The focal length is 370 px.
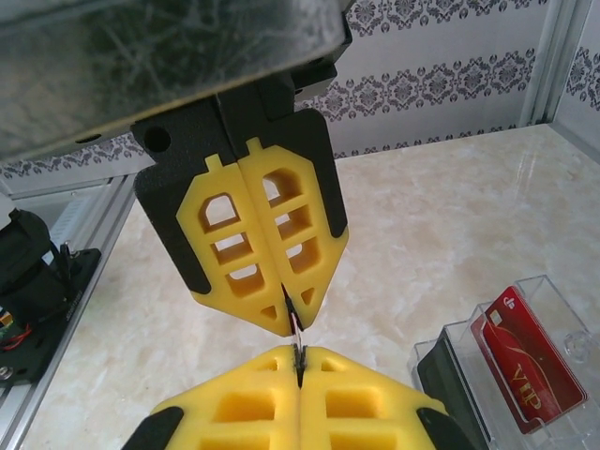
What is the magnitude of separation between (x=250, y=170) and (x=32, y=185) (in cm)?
77.9

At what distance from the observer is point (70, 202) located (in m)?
0.652

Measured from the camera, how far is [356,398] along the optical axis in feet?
0.231

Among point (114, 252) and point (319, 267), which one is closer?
point (319, 267)

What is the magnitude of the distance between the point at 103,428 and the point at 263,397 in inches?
13.94

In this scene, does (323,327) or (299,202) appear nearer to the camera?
(299,202)

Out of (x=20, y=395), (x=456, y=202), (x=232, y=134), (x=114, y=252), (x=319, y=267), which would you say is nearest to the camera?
(x=232, y=134)

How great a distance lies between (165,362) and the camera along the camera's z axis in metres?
0.381

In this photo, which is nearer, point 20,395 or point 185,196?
point 185,196

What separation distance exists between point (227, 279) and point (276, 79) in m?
0.057

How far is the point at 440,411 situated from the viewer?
62mm

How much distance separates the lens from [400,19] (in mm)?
557

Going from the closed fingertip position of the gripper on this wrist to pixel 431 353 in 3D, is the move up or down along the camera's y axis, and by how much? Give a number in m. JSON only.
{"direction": "down", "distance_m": 0.070}

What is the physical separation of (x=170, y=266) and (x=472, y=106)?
0.574 meters

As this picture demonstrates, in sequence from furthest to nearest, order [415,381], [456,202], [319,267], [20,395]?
[456,202]
[20,395]
[415,381]
[319,267]

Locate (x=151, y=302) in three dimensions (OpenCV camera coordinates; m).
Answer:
(-0.180, 0.089, 0.446)

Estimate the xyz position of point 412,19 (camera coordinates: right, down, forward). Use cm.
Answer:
(17.1, -32.0, 55.8)

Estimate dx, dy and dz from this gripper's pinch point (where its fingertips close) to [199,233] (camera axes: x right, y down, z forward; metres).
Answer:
(-0.028, -0.034, 0.006)

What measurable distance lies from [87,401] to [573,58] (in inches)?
31.81

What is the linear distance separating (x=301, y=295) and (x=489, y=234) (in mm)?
393

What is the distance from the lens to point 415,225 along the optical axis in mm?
476

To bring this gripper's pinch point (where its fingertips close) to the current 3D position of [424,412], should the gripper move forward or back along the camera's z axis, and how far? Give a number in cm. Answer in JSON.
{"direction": "back", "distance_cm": 3.2}

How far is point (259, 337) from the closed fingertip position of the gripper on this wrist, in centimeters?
30.7

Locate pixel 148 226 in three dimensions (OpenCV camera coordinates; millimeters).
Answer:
(-233, -4, 564)

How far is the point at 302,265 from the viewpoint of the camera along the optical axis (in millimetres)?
119

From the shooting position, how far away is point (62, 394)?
371 mm

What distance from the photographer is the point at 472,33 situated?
57.6 cm
